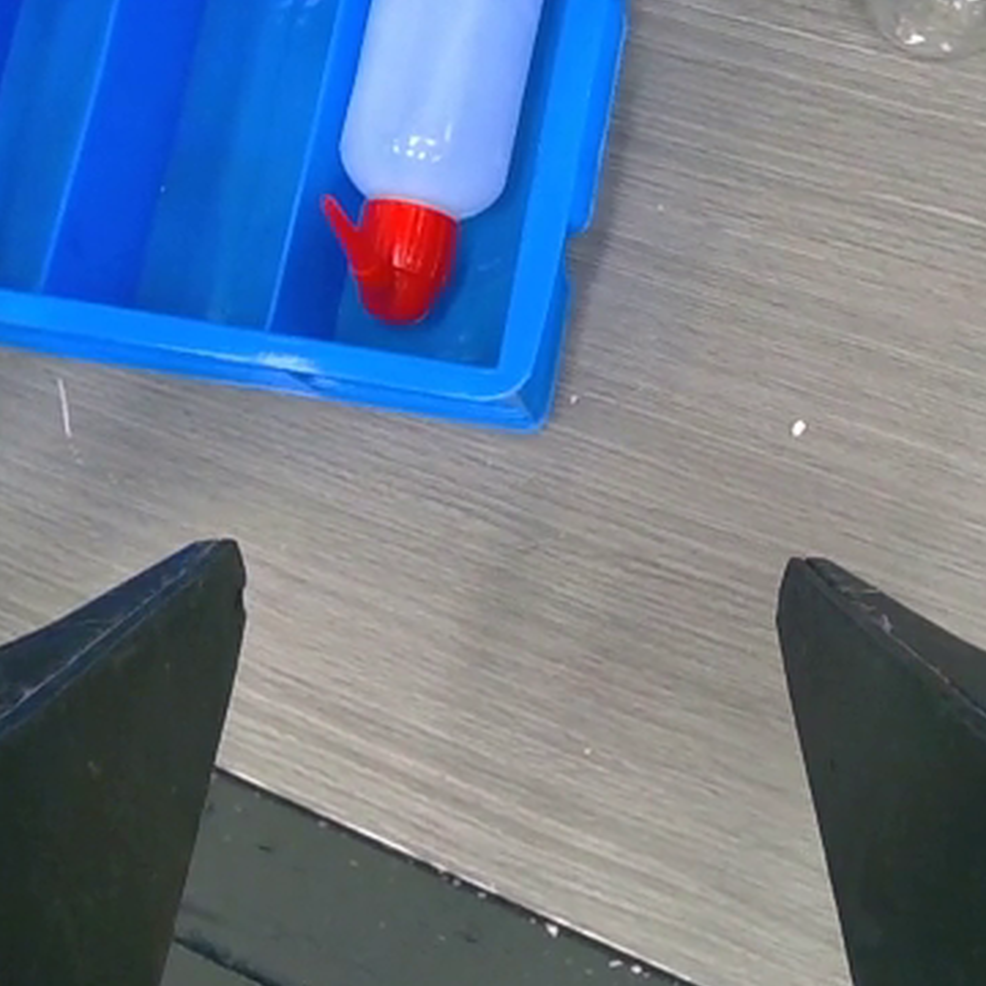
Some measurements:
Q1. Is the blue bin located at 88,167 farther than 200 mm from the gripper's fingertips by straight-line distance? Answer in JSON.
A1. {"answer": true}

Q2. The location of the red cap located at 397,244: how do I move the blue bin located at 88,167 there, using the camera's left/right, up/down and forward/back? (in millimeters) Count right and down and forward as positive. Answer in JSON.
A2. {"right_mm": 110, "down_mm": 30, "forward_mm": -16}

Q3. Getting the white squeeze bottle to the blue bin located at 88,167 means moving it which way on screen, right or left? Answer in JSON.
A3. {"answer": "left"}

